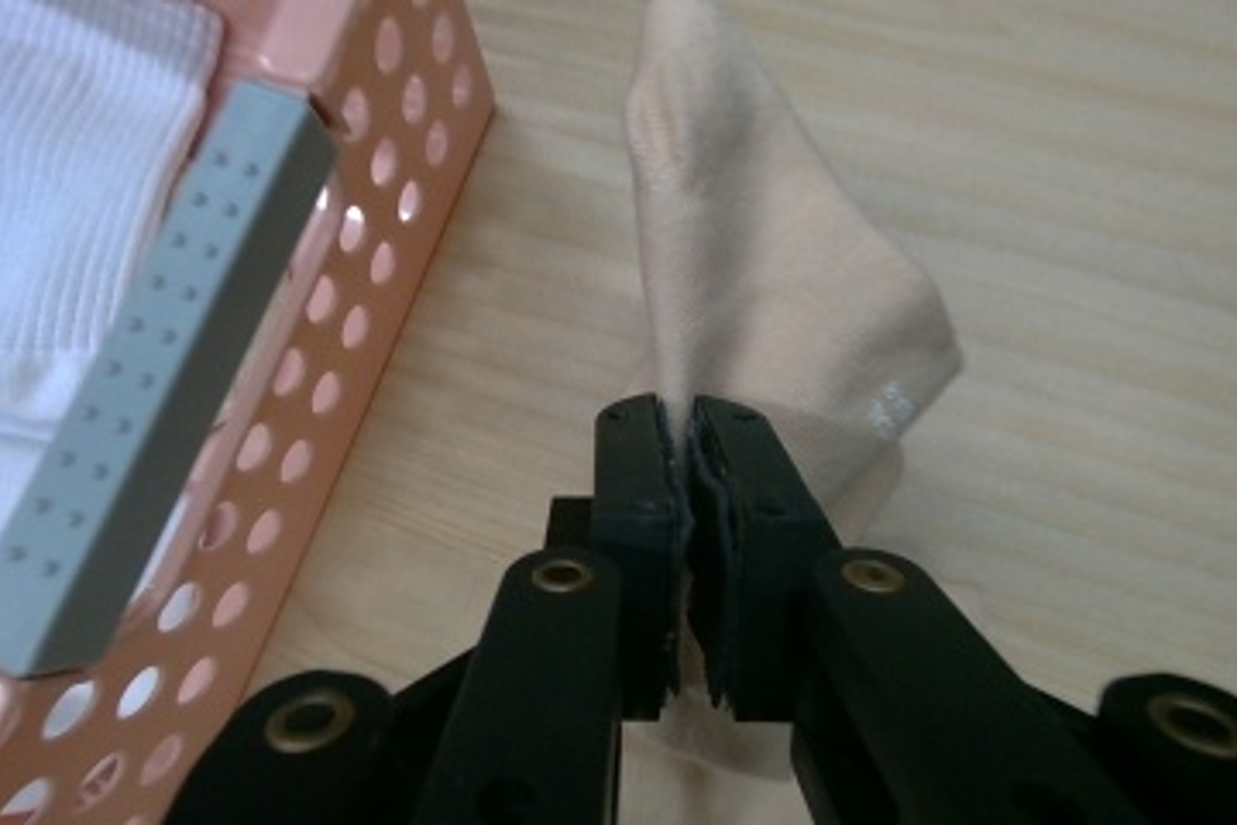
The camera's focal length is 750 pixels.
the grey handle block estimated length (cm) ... 7.7
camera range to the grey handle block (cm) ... 9.0
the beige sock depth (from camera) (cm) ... 13.1
